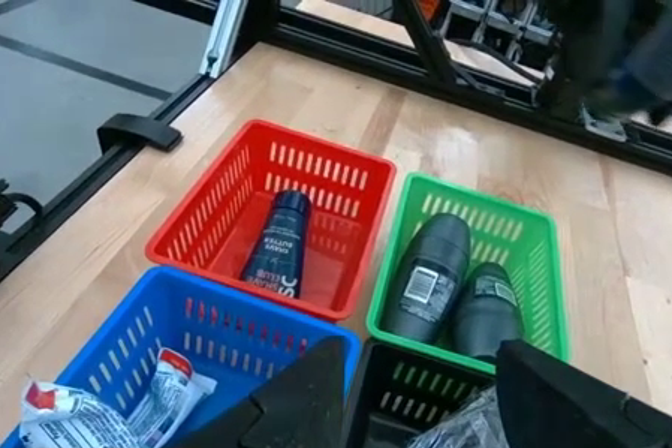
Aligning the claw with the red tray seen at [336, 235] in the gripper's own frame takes 3.9 cm to the left and 5.0 cm down.
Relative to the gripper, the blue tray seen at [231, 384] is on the left.
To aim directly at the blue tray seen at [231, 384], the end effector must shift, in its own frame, down.
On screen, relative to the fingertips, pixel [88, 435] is lower.
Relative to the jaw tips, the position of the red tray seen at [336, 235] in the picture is higher.
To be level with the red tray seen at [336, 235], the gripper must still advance 26.1 cm.
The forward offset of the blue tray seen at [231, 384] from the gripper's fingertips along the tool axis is 13.5 cm.
